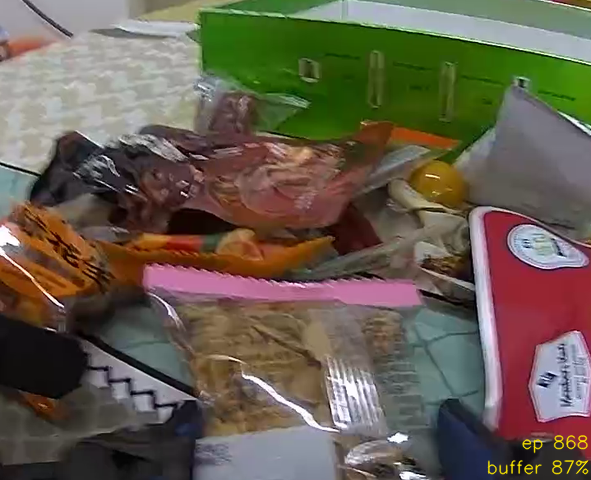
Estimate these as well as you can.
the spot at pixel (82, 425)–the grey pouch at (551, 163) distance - 19.1 centimetres
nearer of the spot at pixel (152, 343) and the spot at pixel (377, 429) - the spot at pixel (377, 429)
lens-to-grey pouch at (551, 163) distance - 22.1 centimetres
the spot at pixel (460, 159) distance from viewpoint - 27.6 centimetres
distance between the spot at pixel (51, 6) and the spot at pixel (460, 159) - 83.4 centimetres
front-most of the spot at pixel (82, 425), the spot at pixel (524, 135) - the spot at pixel (82, 425)
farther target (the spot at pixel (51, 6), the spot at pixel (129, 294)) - the spot at pixel (51, 6)
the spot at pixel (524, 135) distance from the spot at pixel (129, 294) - 16.1 centimetres
